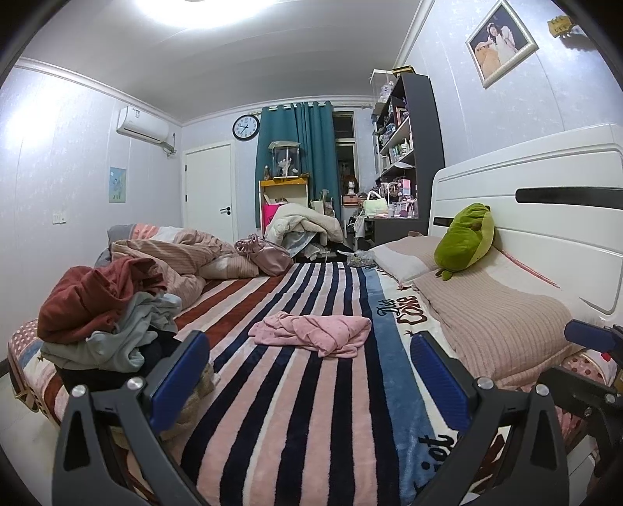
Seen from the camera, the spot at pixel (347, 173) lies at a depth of 312.8 centimeters.
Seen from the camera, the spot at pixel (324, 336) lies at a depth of 53.0 centimeters.
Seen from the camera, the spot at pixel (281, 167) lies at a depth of 294.2 centimeters.
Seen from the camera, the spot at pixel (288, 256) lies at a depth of 132.4 centimeters.
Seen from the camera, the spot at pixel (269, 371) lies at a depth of 45.3 centimeters.
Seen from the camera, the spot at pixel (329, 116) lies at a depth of 281.6 centimeters.
